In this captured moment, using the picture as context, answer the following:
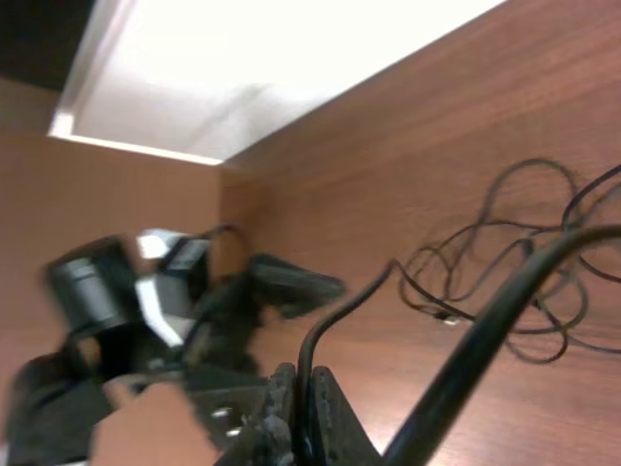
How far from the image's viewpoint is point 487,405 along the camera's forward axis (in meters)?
0.491

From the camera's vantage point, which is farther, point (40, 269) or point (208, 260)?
point (40, 269)

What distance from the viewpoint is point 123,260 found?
326 millimetres

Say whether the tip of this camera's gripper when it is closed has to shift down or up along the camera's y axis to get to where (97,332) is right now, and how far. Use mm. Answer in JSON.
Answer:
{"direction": "down", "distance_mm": 42}

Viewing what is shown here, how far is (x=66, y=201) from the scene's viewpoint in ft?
2.955

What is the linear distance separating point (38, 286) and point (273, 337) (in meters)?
0.492

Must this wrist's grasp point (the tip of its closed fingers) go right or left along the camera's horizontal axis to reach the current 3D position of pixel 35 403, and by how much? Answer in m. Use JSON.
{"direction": "left", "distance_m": 0.191}

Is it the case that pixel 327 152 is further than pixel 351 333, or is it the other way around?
pixel 327 152

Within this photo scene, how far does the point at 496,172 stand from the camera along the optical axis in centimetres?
50.5

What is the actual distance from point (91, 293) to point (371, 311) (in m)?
0.429

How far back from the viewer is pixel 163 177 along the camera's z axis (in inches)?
40.69

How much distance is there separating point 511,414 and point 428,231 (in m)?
0.241

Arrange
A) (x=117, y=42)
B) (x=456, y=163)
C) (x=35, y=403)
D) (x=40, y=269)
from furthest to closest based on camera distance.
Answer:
(x=40, y=269), (x=117, y=42), (x=456, y=163), (x=35, y=403)

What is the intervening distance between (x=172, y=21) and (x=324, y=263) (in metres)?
0.439

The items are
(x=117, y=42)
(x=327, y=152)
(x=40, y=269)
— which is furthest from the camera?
(x=40, y=269)

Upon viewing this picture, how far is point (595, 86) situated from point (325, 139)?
1.432ft

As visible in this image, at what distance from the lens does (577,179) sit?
43.4cm

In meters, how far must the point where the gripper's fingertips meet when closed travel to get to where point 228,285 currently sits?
0.242

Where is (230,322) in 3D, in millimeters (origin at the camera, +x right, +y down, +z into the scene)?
(-59, 67, 310)

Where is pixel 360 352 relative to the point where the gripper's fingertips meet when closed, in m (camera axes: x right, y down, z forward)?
(0.079, 0.153, 0.565)

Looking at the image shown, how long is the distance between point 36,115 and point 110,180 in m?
0.196

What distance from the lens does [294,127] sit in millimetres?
859

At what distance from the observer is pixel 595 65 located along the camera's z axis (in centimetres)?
42.8

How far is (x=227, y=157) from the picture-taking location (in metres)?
1.086

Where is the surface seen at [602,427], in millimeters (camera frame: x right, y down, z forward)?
(279, 186, 399)

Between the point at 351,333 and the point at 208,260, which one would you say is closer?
the point at 208,260

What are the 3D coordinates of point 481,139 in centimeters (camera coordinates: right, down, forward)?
(21.3, -11.7, 52.3)
